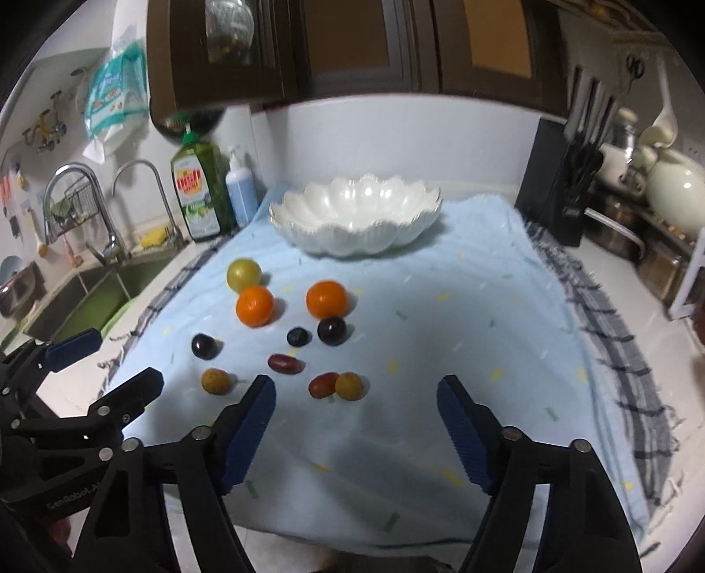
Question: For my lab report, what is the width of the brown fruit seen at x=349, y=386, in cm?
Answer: 2.3 cm

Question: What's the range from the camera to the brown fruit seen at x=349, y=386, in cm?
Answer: 20.3 cm

